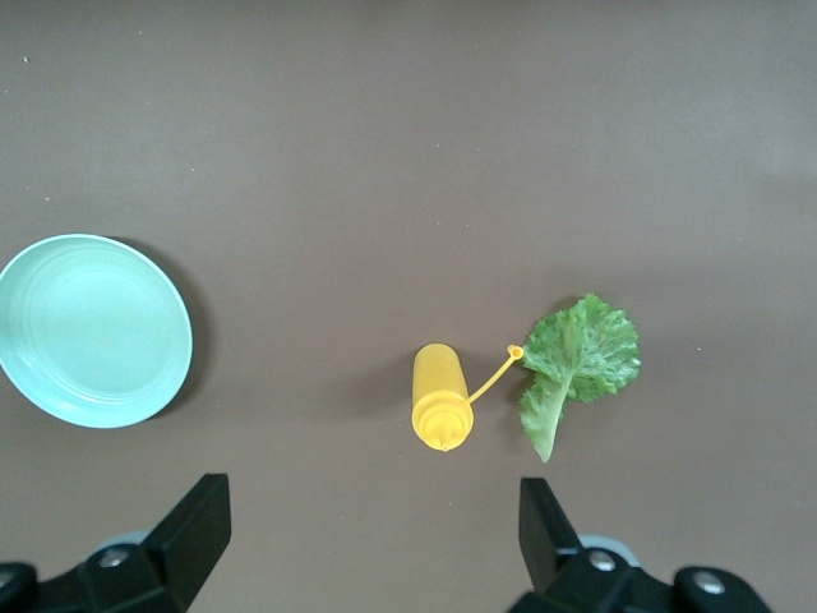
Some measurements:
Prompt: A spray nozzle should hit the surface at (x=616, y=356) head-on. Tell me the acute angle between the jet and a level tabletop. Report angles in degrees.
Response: 72°

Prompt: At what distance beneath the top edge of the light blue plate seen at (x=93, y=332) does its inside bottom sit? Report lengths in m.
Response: 0.02 m

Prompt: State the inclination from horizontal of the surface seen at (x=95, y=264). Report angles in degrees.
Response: 14°

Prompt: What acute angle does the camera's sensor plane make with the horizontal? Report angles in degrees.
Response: 12°

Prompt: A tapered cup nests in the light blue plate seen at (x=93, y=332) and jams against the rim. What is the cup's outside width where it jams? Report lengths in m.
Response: 0.19 m

